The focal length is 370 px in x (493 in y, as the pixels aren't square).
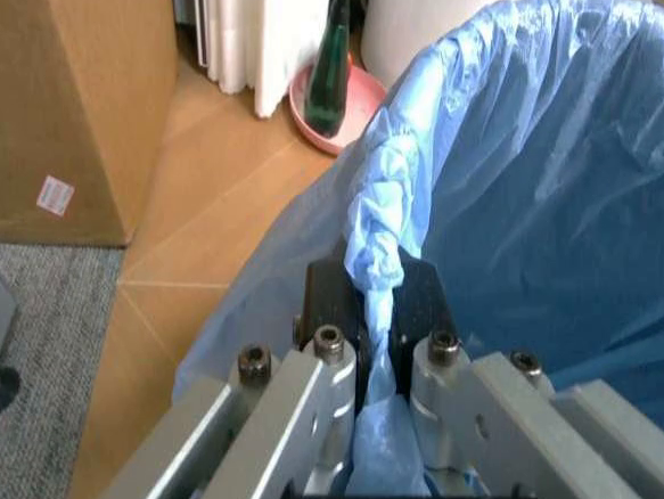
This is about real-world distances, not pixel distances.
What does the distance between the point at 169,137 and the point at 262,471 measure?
2.126 ft

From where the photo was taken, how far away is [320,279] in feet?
0.362

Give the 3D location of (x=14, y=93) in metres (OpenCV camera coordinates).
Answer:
(-0.311, -0.114, 0.361)

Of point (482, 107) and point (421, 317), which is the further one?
point (482, 107)

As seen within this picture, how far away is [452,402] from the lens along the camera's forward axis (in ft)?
0.268

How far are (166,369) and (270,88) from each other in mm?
399

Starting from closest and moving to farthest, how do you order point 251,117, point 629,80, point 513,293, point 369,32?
point 629,80 < point 513,293 < point 251,117 < point 369,32

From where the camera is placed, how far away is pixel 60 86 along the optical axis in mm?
360

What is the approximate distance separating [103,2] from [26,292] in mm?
284

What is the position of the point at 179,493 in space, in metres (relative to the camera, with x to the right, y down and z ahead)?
(-0.027, 0.033, 0.066)

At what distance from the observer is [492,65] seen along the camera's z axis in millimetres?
154

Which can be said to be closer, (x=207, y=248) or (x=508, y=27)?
(x=508, y=27)

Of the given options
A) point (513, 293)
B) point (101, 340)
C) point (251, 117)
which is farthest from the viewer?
point (251, 117)

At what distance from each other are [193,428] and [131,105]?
1.651ft

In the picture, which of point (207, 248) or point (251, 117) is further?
point (251, 117)

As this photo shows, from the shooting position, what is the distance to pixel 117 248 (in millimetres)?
515

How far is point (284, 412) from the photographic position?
0.234 feet

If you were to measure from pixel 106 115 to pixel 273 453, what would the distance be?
1.495ft

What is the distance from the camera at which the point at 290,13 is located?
2.074ft

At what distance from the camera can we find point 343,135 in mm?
711

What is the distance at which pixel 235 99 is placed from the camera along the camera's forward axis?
2.313ft

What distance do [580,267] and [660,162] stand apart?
5.9 cm

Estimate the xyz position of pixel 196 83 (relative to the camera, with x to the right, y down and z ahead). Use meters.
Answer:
(-0.259, -0.237, 0.705)
